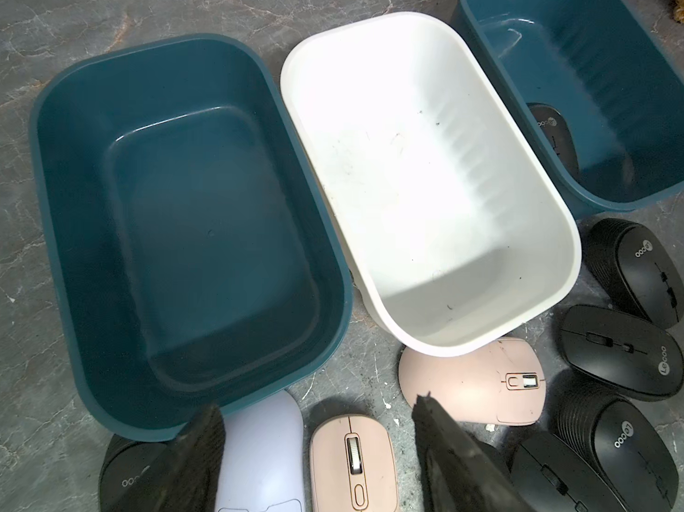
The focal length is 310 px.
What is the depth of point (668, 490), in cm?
22.5
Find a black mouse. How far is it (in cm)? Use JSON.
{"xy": [612, 344], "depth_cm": 24.8}
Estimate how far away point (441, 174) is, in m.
0.293
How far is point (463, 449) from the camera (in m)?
0.071
